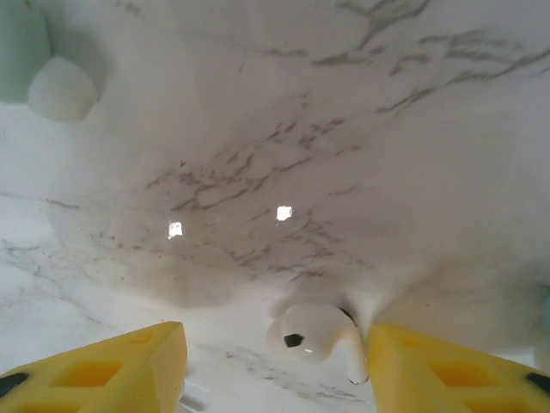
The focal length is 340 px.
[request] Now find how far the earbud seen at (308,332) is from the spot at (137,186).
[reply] ~5.5cm.
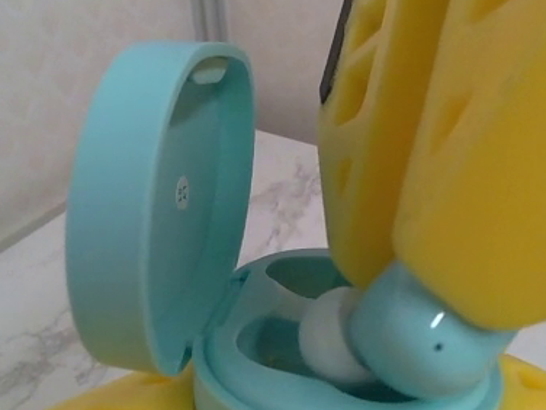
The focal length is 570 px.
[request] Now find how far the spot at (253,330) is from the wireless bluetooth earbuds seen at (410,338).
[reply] ~3.1cm.
